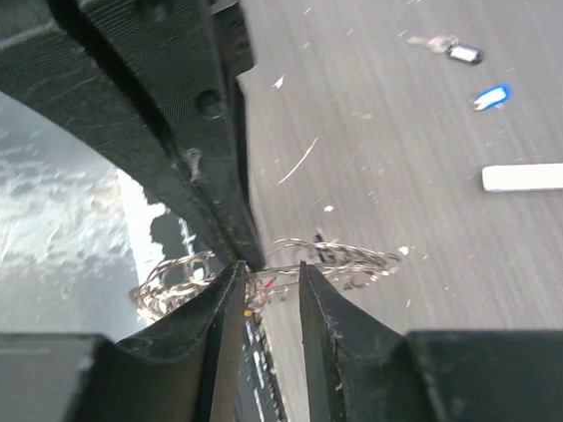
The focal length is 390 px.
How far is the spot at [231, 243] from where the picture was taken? The distance between the lens and the spot at [231, 243] is 0.150 meters.
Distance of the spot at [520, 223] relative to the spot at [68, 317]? The real-world distance between the spot at [68, 317] and the spot at [520, 223] is approximately 0.573 meters.
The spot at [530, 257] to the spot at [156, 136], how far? In the real scene, the spot at [530, 257] and the spot at [156, 136] are separated by 0.510 meters, point to point.
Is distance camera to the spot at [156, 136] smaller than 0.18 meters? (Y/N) Y
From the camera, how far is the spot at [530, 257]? The z-distance from the camera to the spot at [530, 257] is 0.481 meters.
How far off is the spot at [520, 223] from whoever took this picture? Looking through the camera, the spot at [520, 223] is about 0.492 meters away.
